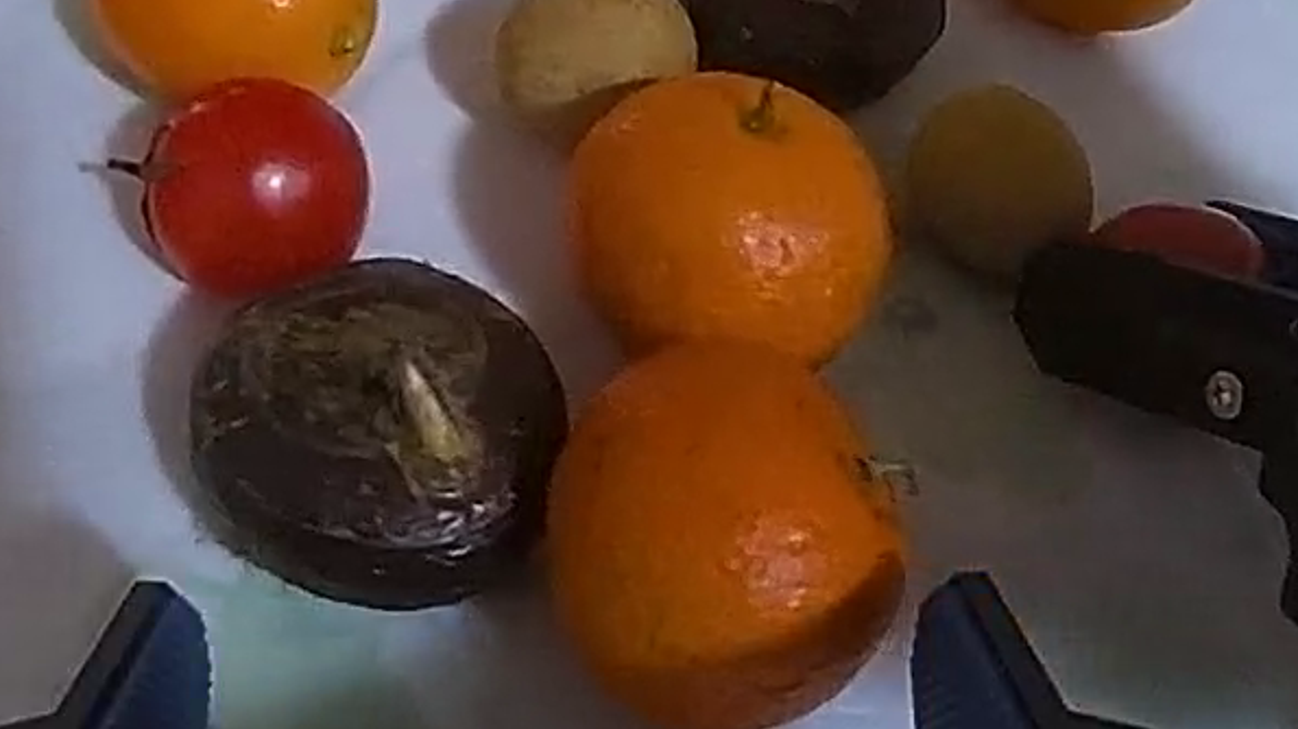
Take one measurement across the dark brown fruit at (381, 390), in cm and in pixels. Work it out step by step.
True size: about 3.5 cm
Edge pixels: (330, 595), (413, 262)
Size in the image = sqrt((413 - 330)^2 + (595 - 262)^2) = 343 px
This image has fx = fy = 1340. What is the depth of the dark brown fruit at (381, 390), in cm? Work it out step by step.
Distance from the camera = focal length * true size / size in the image = 1340 * 3.5 / 343 = 13.7 cm
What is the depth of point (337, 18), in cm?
17.4
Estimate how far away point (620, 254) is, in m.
0.152
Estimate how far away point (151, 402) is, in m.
0.155
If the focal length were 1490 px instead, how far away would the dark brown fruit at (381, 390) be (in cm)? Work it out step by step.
Distance from the camera = focal length * true size / size in the image = 1490 * 3.5 / 343 = 15.2 cm
